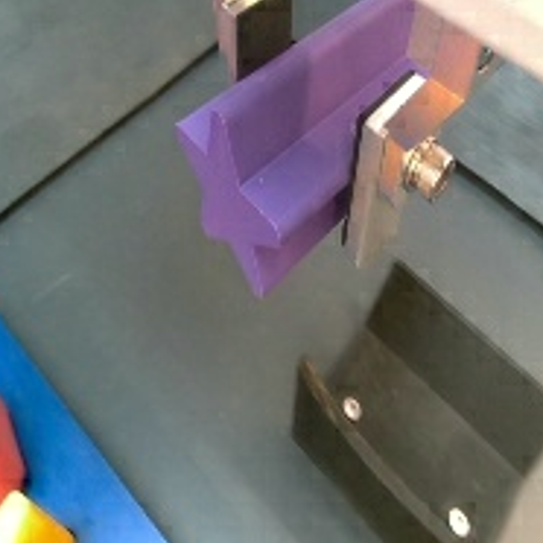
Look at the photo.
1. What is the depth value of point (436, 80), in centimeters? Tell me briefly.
The depth of point (436, 80) is 10.9 centimeters.
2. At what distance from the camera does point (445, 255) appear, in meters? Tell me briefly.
The range from the camera to point (445, 255) is 0.348 meters.
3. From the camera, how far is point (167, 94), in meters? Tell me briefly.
Point (167, 94) has a depth from the camera of 0.425 meters.
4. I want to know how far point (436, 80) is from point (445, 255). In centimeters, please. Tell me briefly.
Going straight from point (436, 80) to point (445, 255) covers 25.8 centimeters.
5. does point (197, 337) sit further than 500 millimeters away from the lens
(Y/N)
N.
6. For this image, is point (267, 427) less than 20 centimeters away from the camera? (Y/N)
N.
